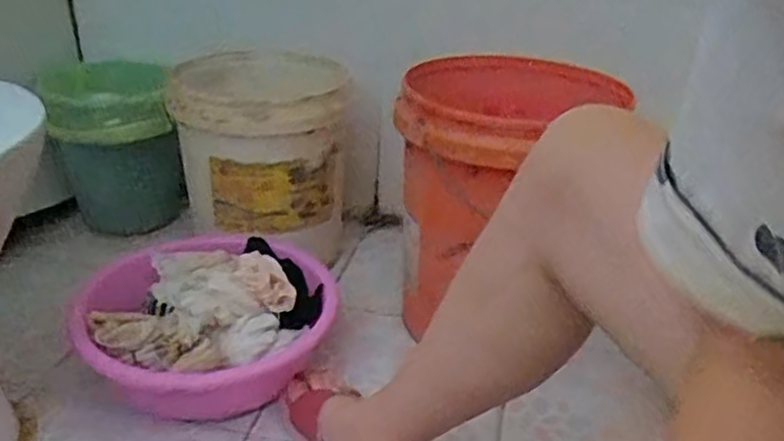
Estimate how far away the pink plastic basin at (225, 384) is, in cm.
95.9
